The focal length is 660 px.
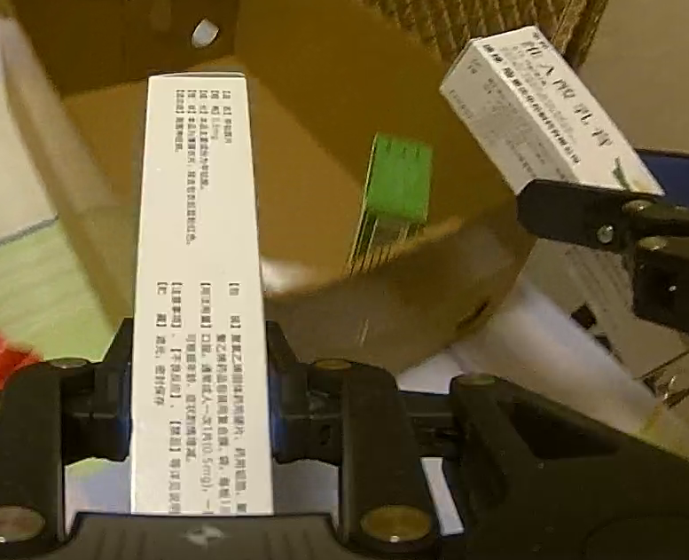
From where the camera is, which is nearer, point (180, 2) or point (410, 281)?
point (410, 281)

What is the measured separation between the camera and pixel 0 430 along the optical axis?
7.7cm

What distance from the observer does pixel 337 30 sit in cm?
43.6

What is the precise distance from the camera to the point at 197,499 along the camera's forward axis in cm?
10.7

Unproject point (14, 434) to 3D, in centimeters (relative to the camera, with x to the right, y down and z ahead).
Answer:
(-4.2, 2.2, 7.7)

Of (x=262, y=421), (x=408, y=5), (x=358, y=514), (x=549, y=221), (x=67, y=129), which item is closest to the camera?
(x=358, y=514)

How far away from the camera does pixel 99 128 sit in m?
0.470

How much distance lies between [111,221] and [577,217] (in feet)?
0.617

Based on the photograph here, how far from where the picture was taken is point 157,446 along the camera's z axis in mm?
109

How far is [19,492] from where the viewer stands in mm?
65

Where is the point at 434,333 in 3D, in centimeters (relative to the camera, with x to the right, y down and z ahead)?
(5.0, 3.0, 36.7)

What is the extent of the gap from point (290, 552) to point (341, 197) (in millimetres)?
425

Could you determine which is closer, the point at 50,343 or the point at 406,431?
the point at 406,431

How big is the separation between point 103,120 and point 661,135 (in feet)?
2.316

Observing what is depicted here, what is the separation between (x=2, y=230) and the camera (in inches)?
15.36

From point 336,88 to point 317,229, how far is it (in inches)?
4.08

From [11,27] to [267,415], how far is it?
34.0 centimetres

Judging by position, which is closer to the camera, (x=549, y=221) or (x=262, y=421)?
(x=262, y=421)

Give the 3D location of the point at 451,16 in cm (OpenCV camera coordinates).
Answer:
(15.9, -35.4, 85.9)

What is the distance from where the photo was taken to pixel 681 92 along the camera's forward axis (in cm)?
75.8

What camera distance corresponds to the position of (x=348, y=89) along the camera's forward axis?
45.3 cm

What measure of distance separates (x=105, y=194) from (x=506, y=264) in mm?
216

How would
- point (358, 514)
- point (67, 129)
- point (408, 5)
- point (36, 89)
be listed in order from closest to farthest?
1. point (358, 514)
2. point (67, 129)
3. point (36, 89)
4. point (408, 5)
